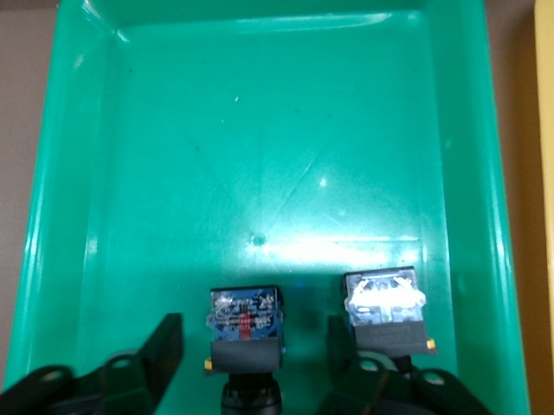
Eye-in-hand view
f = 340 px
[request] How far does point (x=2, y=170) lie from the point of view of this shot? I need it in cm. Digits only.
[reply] 22.0
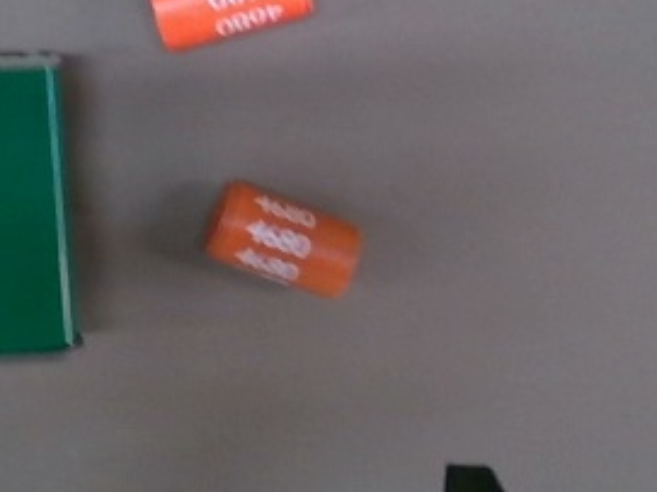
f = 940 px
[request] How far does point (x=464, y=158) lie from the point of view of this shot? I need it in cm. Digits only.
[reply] 56.2
